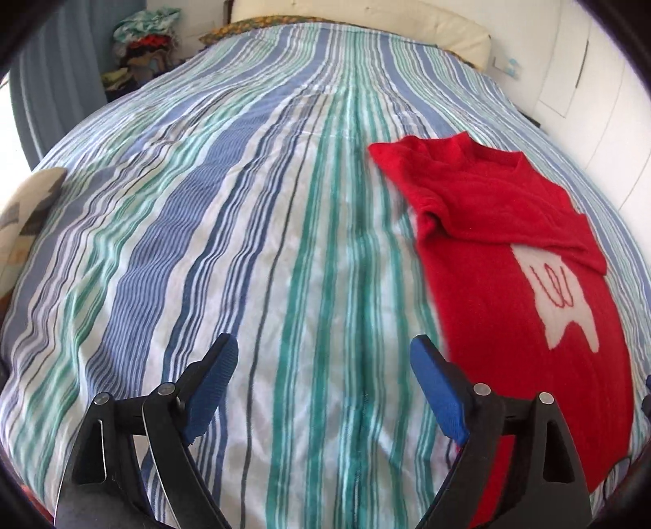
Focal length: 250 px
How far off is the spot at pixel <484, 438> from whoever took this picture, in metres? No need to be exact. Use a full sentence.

The spot at pixel <484, 438> lies at roughly 0.05 m from the camera.

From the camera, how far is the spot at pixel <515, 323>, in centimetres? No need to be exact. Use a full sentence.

Seen from the camera, the spot at pixel <515, 323> lies at a depth of 16 cm.

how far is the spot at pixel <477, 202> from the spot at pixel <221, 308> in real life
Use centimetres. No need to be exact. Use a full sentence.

The spot at pixel <221, 308> and the spot at pixel <477, 202> sit about 28 cm from each other.

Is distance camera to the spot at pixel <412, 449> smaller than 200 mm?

Yes

